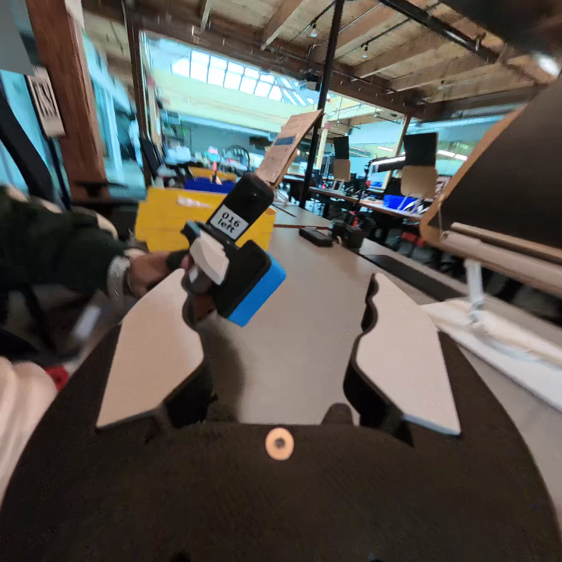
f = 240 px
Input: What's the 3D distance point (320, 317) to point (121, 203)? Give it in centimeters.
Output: It comes to 93.9 cm.
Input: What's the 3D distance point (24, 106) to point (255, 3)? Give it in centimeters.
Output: It comes to 434.7 cm.
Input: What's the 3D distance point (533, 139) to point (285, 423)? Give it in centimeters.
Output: It comes to 47.3 cm.
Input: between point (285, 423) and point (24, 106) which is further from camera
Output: Point (24, 106), I'd say.
